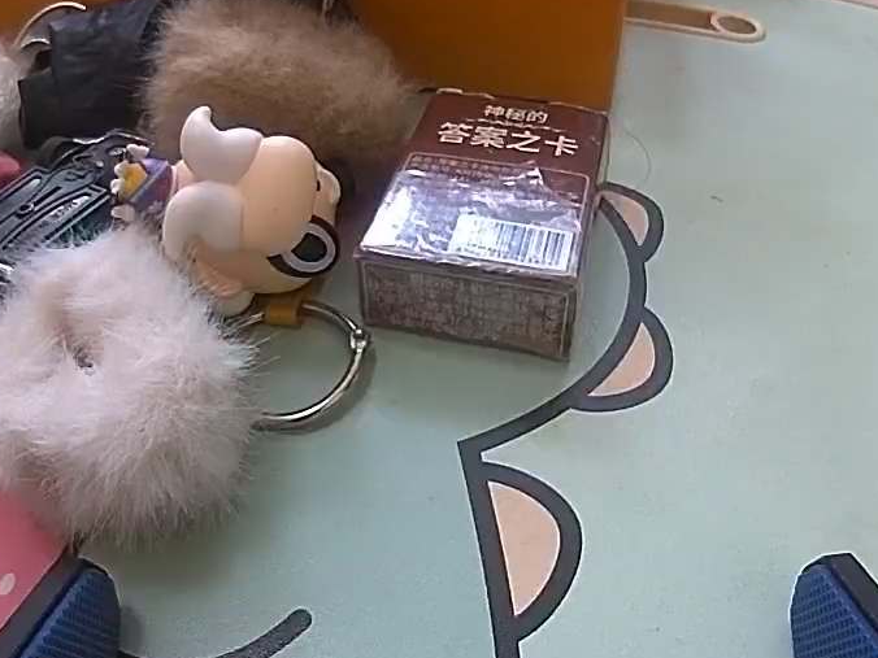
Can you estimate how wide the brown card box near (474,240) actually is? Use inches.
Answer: 1.5 inches.
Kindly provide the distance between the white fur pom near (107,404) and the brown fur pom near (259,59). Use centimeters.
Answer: 7.4 centimeters.
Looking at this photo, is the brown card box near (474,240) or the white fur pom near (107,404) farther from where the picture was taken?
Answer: The brown card box.
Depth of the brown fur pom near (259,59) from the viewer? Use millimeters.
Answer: 144 millimeters.
